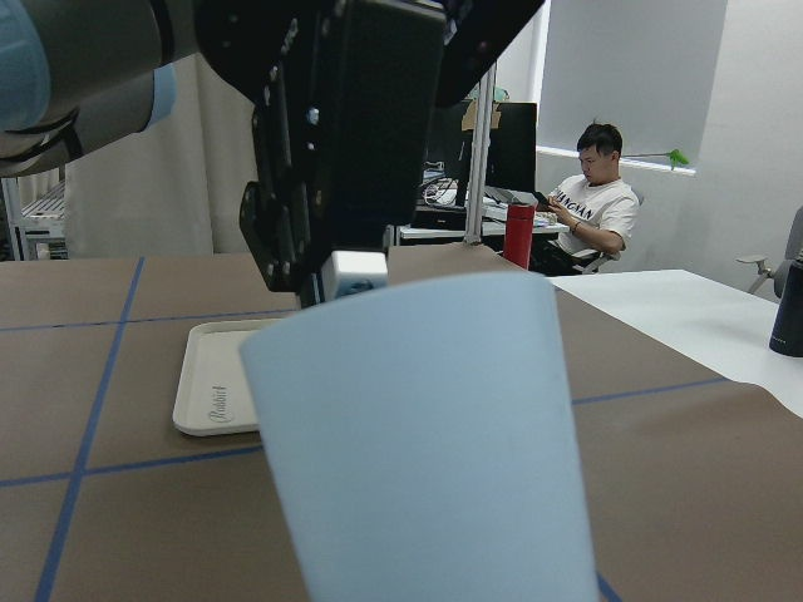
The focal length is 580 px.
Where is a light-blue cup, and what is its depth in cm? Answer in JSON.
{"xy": [417, 425], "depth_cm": 12.3}
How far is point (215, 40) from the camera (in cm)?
21.7
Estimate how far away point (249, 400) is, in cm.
68.8
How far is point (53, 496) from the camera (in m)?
0.514
